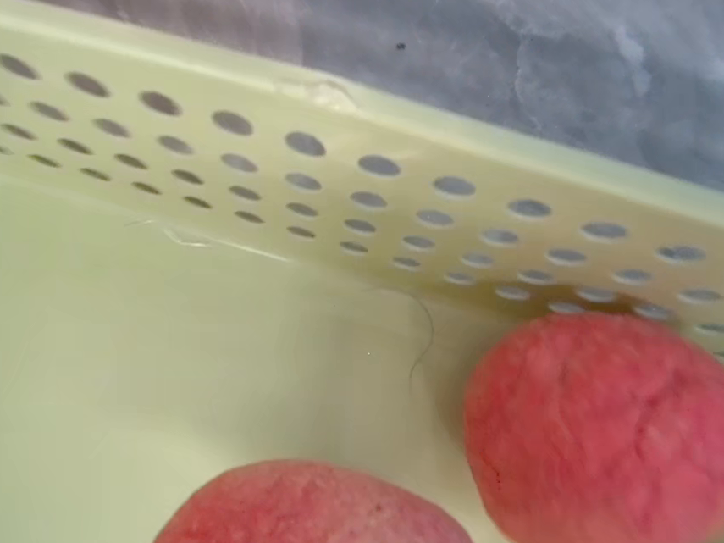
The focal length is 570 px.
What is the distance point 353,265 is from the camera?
0.166 metres

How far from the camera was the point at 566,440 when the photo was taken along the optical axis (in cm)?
12.2

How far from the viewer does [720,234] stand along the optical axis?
0.107 m

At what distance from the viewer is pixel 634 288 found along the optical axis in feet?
0.456

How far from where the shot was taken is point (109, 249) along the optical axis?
167mm

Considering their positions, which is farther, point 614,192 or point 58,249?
point 58,249

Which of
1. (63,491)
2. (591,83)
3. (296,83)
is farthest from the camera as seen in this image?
(591,83)

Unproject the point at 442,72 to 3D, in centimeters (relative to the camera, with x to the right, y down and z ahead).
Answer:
(2.6, -6.1, 19.7)

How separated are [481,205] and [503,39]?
104mm

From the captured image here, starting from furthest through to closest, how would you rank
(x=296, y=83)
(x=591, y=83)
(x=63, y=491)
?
(x=591, y=83)
(x=63, y=491)
(x=296, y=83)

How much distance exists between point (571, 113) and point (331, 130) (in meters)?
0.121

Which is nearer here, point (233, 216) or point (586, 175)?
point (586, 175)

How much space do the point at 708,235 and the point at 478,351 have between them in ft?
0.244

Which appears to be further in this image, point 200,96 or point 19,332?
point 19,332

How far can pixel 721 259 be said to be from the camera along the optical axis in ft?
0.382

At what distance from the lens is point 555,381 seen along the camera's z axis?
12.8cm

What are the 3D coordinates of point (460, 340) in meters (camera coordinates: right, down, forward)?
(0.028, 0.019, 0.172)

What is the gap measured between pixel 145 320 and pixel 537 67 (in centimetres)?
14.9

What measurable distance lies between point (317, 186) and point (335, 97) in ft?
0.097

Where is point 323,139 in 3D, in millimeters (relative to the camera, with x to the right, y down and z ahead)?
(-8, -23, 108)

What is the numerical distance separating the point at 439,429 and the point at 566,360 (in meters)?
0.050

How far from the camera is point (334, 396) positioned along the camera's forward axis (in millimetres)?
166

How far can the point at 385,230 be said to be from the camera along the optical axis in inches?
5.55
